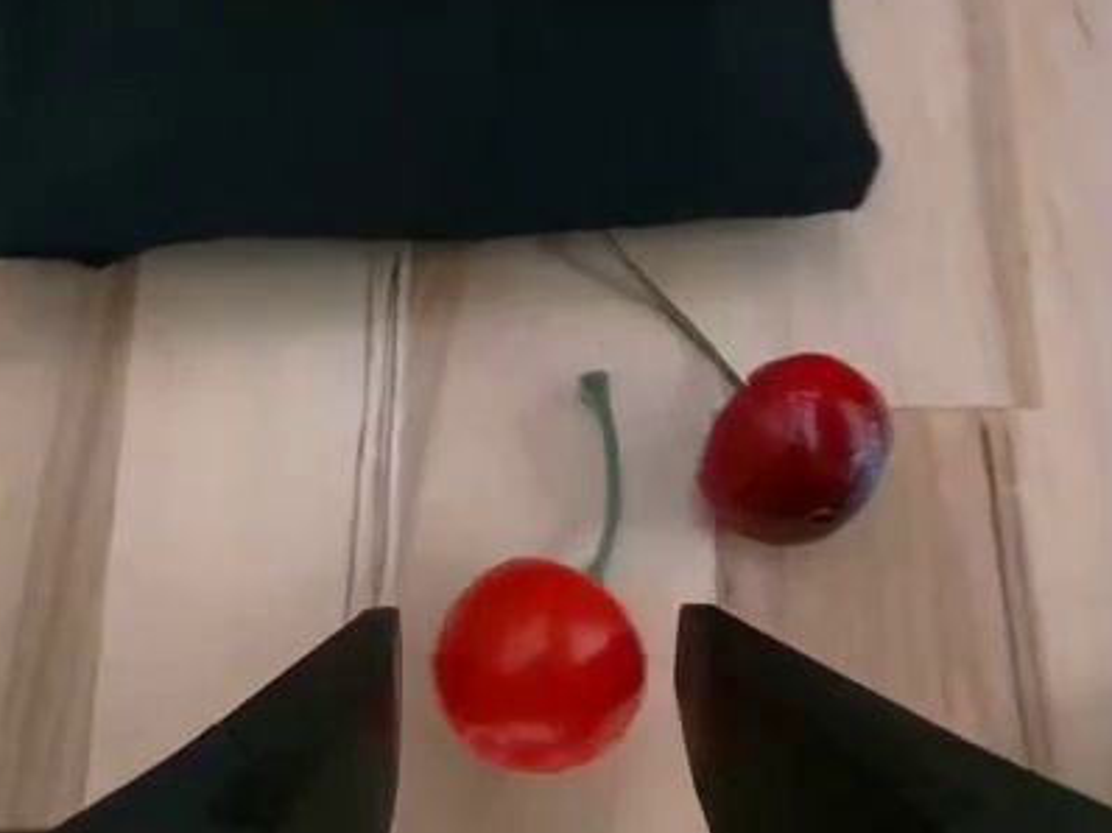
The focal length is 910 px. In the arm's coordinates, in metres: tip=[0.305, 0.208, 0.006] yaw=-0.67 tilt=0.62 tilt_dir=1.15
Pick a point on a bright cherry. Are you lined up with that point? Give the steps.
Bright cherry: at (537, 663)
Spot straight below the gripper: (552, 644)
Offset right in the picture ≈ -0.001 m
Offset up in the picture ≈ -0.002 m
Picture right, in the arm's axes = (cos(yaw), sin(yaw)) = (cos(-0.67), sin(-0.67)) = (0.784, -0.621)
Picture up, in the arm's axes = (-sin(yaw), cos(yaw)) = (0.621, 0.784)
Move = offset right × picture right + offset up × picture up = -0.001 × (0.784, -0.621) + (-0.002) × (0.621, 0.784) = (-0.002, -0.001) m
Target = tip + move = (0.305, 0.208) + (-0.002, -0.001) = (0.303, 0.207) m
Distance to move = √((-0.002)² + (-0.001)²) = 0.002 m
Lined up (within 0.02 m)? 0.002 < 0.02, so yes
